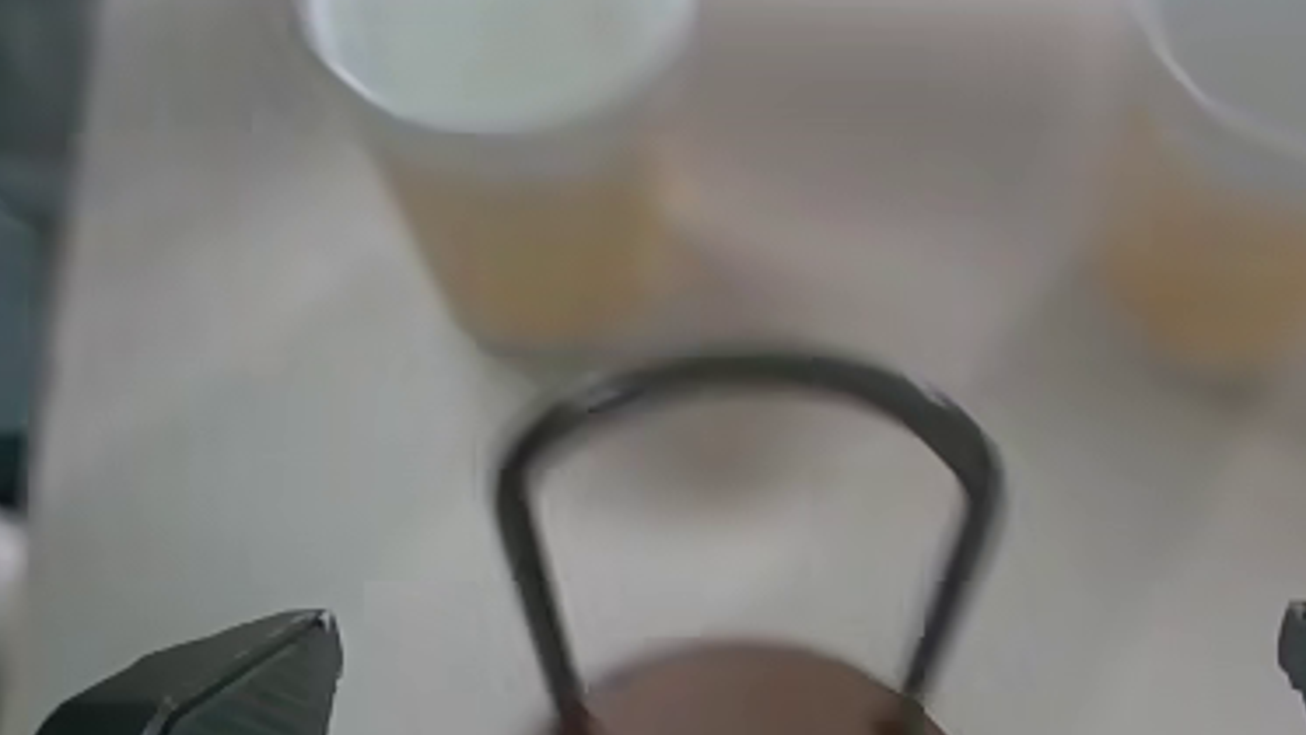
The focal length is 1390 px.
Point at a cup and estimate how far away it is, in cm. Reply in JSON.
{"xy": [502, 8], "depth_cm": 28.8}
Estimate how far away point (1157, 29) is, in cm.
26.0
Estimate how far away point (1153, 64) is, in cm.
25.9
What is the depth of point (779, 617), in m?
0.30
